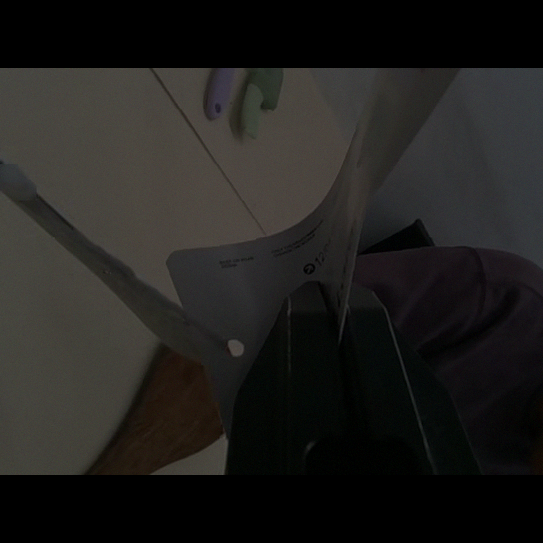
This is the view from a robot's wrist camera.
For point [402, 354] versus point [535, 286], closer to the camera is point [402, 354].
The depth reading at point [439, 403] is six centimetres.
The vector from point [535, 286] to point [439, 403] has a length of sixty centimetres.
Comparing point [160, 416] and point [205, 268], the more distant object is point [160, 416].
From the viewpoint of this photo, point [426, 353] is fifty-nine centimetres away.
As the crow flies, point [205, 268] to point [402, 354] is seven centimetres.
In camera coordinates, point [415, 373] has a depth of seven centimetres.
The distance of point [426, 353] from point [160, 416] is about forty-three centimetres.
